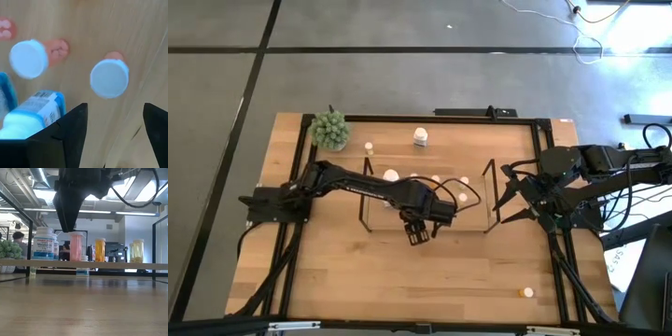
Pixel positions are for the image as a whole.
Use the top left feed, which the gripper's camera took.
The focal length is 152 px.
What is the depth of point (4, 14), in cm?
16.1
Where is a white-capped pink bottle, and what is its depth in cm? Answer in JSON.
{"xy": [109, 78], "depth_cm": 10.5}
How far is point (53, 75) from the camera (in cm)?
17.8
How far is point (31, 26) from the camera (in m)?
0.161
